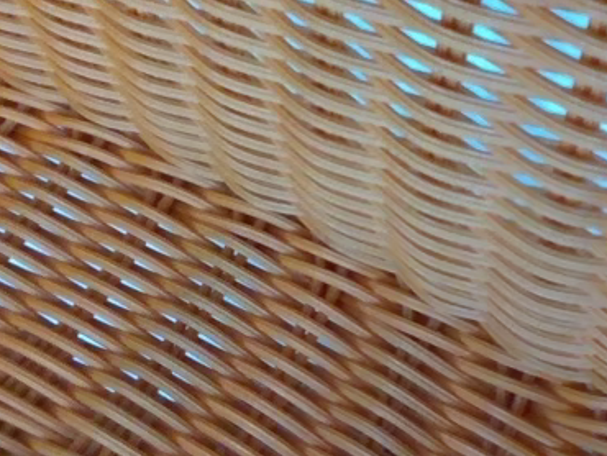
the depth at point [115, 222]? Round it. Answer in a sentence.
It's 27 centimetres away.
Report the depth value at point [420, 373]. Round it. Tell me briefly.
24 centimetres or so.
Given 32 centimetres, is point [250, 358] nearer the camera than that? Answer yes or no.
yes
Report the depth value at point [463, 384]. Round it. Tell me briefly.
24 centimetres, roughly.
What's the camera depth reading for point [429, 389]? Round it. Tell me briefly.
Somewhere near 24 centimetres.
